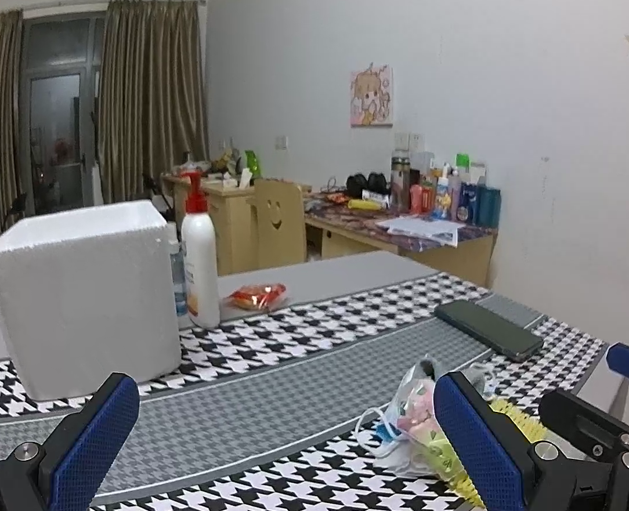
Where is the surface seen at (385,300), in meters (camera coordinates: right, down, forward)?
(0.113, 0.071, 0.558)

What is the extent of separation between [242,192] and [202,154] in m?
2.12

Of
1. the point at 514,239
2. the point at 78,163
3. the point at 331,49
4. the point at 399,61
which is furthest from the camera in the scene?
the point at 78,163

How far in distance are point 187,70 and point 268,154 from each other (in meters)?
1.84

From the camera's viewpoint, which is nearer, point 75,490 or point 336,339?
point 75,490

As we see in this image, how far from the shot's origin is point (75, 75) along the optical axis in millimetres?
2854

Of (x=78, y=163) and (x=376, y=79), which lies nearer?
(x=376, y=79)

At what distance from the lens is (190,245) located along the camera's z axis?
415 mm

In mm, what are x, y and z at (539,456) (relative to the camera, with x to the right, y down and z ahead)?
(55, 47, 63)

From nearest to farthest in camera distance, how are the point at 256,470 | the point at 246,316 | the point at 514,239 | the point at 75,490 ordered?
the point at 75,490
the point at 256,470
the point at 246,316
the point at 514,239

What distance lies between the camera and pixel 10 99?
2.35 metres

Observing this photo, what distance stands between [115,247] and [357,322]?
0.33 meters

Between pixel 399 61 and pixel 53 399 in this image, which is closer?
pixel 53 399

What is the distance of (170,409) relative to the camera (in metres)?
0.29

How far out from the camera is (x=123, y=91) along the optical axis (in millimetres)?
3071

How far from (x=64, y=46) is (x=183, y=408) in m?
4.24

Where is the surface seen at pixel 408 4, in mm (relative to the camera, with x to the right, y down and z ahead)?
(465, -1172, 1333)

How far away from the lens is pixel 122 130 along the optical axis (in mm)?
3182

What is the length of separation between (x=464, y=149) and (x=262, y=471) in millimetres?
1374

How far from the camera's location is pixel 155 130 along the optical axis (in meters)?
3.40

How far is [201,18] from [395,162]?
3476mm

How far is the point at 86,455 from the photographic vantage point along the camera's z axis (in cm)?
6.3

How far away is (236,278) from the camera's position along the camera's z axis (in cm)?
62.3
